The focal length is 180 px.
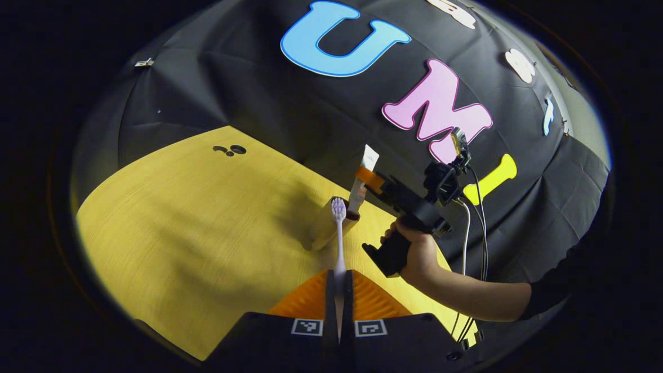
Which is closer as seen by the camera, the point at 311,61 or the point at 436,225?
the point at 436,225

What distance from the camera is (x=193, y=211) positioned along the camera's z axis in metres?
0.254

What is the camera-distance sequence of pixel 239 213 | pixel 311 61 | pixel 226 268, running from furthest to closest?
pixel 311 61
pixel 239 213
pixel 226 268

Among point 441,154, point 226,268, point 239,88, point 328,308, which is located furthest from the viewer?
point 441,154

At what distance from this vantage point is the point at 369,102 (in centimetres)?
46.1

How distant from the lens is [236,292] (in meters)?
0.188

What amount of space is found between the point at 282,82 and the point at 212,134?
302mm

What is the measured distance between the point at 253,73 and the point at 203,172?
0.357 metres

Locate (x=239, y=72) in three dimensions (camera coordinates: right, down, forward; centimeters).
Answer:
(-28.8, -39.7, 39.6)

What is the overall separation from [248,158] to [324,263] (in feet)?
1.341

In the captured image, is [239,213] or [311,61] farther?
[311,61]

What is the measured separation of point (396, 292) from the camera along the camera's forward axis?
0.351 m

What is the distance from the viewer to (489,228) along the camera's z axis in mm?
719

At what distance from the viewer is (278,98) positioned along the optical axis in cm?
48.6

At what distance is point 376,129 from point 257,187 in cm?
38.9

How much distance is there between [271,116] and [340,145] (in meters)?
0.255

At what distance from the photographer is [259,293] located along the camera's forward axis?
0.208 m

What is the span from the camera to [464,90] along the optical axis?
1.240ft

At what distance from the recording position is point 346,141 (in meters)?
0.561

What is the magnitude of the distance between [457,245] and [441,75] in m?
1.006

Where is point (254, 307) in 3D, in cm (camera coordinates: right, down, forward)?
(-11.2, 18.9, 18.2)

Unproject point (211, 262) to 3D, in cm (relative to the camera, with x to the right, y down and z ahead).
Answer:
(-18.2, 12.6, 20.3)

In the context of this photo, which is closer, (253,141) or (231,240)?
(231,240)
